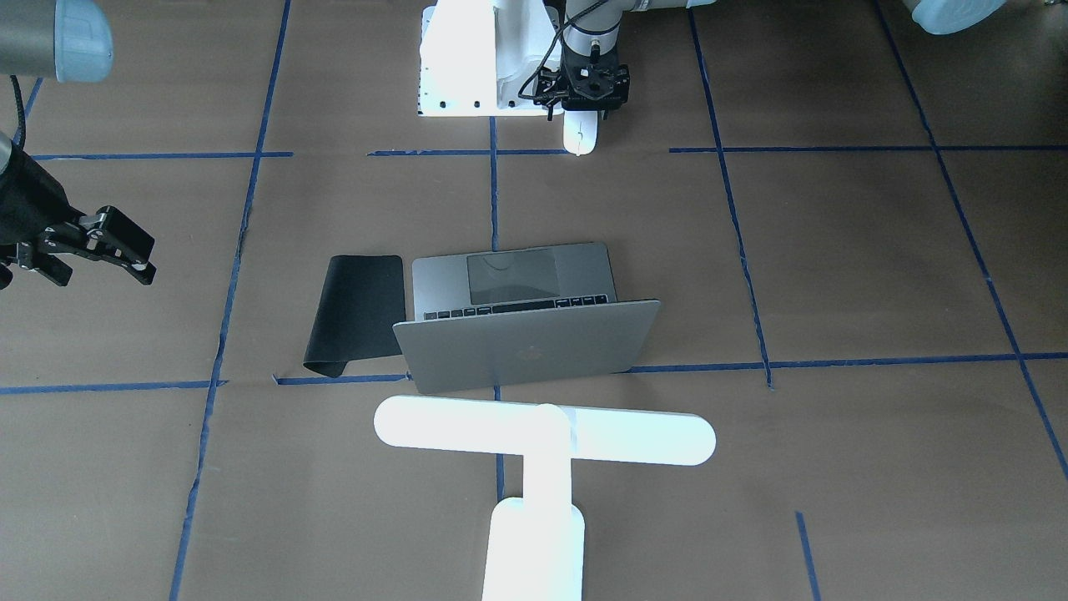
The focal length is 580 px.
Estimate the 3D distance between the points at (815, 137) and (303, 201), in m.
0.91
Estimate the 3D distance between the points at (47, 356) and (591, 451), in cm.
81.5
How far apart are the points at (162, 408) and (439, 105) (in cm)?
64.1
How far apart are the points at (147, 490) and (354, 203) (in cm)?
49.8
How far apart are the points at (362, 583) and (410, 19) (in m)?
0.99
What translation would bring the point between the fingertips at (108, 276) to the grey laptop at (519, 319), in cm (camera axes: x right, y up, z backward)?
43.2, -4.6, -4.6
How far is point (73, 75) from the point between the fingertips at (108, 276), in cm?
19.8
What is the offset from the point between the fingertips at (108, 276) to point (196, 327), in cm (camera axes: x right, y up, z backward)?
-4.8, -6.3, -23.9
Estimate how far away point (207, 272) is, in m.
0.88
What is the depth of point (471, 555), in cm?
73.6
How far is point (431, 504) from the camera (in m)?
0.76
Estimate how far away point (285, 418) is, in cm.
79.8
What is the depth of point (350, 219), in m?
0.93
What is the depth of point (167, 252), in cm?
88.9
